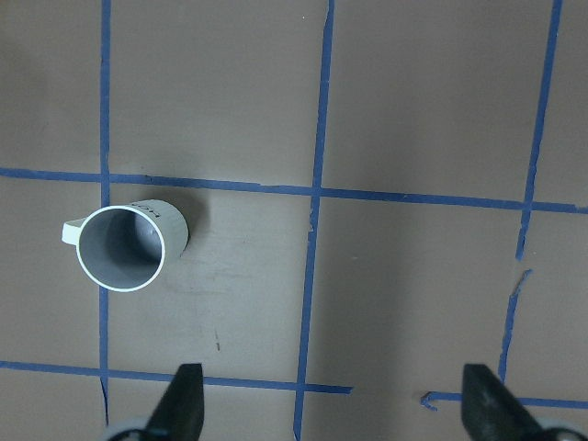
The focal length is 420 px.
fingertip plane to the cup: 324 mm
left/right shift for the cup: left by 207 mm
